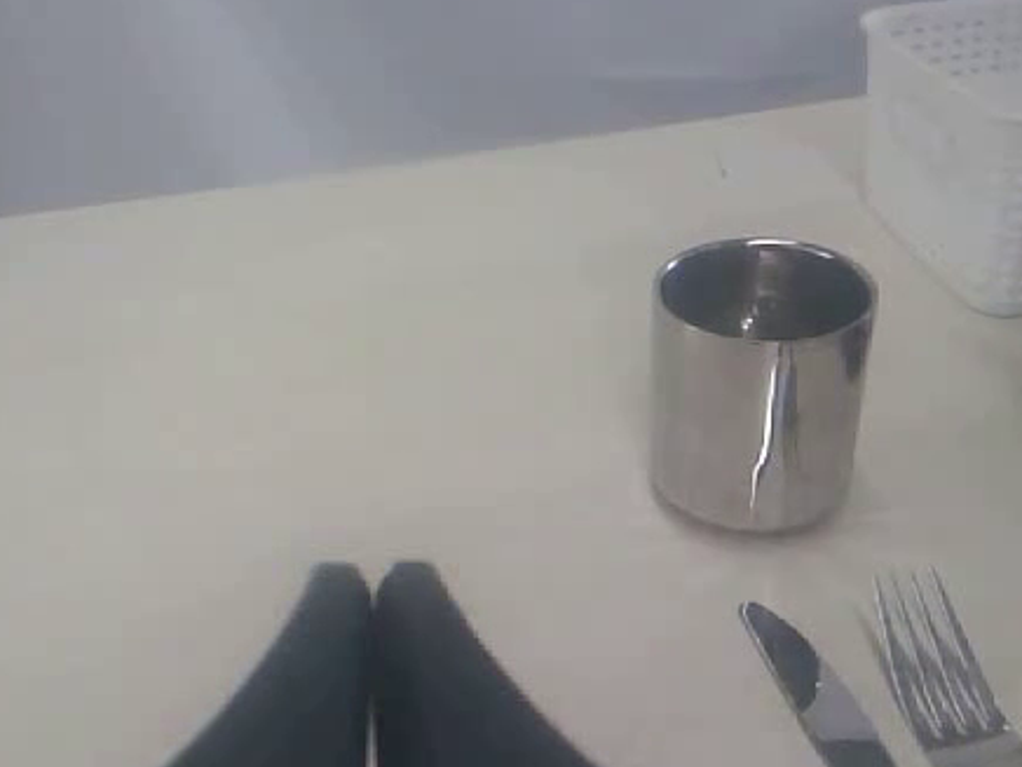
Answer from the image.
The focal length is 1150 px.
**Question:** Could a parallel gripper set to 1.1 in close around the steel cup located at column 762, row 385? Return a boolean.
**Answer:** false

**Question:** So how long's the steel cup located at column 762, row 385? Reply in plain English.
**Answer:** Estimated 3.7 in.

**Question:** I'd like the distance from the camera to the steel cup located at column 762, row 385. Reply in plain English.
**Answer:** 13.3 in from the camera.

